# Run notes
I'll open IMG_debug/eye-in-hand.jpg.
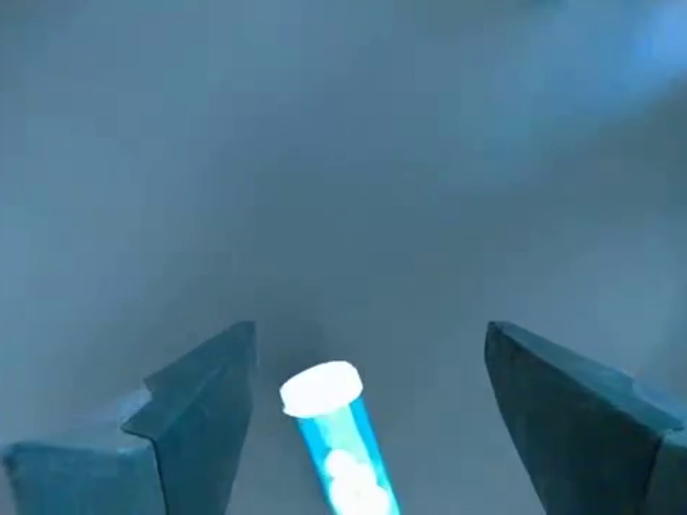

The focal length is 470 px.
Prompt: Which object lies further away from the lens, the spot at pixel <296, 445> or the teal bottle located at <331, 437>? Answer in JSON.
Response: {"answer": "spot at pixel <296, 445>"}

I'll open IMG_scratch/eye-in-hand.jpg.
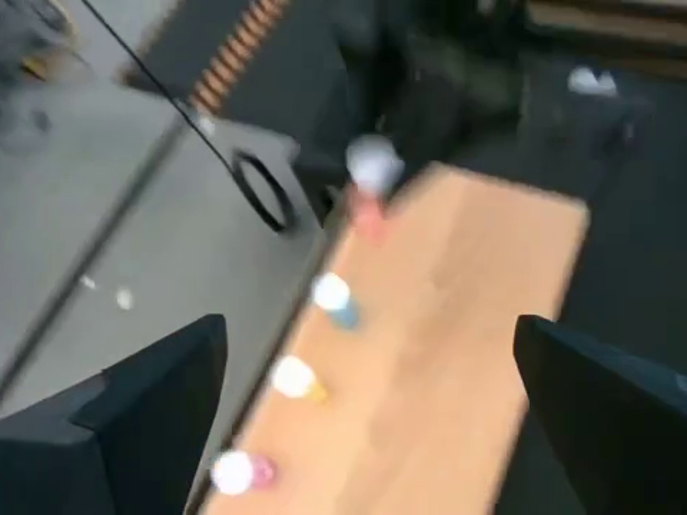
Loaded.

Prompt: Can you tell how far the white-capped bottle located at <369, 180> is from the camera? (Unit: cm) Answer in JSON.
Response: {"answer_cm": 25.1}

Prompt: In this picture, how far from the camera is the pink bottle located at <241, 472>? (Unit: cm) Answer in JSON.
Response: {"answer_cm": 31.2}

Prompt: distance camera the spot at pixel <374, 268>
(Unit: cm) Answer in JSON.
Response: {"answer_cm": 42.6}

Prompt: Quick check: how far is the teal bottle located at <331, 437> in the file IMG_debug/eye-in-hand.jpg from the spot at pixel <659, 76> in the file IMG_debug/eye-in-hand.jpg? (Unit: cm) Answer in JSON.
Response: {"answer_cm": 25.6}

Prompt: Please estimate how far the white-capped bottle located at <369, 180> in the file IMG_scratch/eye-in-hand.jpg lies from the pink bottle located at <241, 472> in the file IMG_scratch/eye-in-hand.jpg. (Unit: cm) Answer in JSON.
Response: {"answer_cm": 21.5}

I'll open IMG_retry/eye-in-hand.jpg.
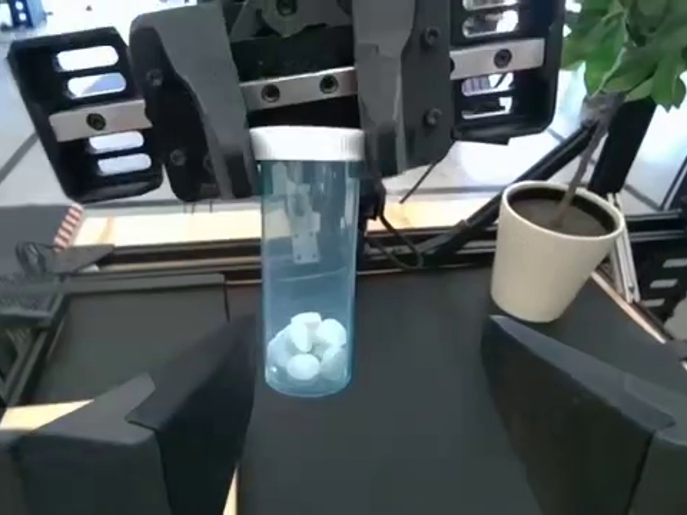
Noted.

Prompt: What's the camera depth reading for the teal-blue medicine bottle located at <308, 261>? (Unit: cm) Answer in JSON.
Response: {"answer_cm": 10.6}

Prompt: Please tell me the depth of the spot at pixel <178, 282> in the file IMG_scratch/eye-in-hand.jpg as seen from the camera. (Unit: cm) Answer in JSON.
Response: {"answer_cm": 151.9}

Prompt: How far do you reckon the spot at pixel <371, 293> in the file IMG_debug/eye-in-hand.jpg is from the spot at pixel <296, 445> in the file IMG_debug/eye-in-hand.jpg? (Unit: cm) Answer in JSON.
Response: {"answer_cm": 6.5}

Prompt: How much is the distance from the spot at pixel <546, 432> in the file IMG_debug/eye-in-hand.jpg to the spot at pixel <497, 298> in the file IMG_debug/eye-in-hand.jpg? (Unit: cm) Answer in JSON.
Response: {"answer_cm": 13.3}

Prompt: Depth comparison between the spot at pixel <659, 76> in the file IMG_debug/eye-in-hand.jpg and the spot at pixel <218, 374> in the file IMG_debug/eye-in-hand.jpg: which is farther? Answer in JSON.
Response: {"answer": "spot at pixel <659, 76> in the file IMG_debug/eye-in-hand.jpg"}

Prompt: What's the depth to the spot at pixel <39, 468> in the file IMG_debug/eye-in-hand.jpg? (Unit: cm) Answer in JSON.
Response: {"answer_cm": 3.8}

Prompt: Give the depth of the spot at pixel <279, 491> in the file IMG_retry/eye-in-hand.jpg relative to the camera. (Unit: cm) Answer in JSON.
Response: {"answer_cm": 39.1}

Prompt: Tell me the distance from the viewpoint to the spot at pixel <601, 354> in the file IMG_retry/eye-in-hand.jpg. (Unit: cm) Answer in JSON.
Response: {"answer_cm": 55.3}

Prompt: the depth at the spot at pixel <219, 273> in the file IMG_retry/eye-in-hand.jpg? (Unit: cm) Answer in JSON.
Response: {"answer_cm": 61.0}

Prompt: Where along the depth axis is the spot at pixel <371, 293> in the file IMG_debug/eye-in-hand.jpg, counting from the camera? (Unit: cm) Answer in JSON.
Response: {"answer_cm": 18.9}

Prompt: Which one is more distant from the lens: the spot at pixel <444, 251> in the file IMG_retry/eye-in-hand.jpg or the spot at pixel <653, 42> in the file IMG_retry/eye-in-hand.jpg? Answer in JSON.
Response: {"answer": "spot at pixel <444, 251> in the file IMG_retry/eye-in-hand.jpg"}

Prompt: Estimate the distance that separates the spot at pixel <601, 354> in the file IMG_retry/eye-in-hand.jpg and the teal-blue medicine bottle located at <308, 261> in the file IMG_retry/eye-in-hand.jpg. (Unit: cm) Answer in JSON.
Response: {"answer_cm": 55.7}

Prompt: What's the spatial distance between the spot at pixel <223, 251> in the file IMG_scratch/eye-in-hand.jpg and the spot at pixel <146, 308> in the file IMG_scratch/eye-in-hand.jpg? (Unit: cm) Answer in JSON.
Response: {"answer_cm": 31.6}

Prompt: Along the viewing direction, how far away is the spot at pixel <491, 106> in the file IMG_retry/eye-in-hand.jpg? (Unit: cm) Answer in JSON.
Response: {"answer_cm": 18.4}

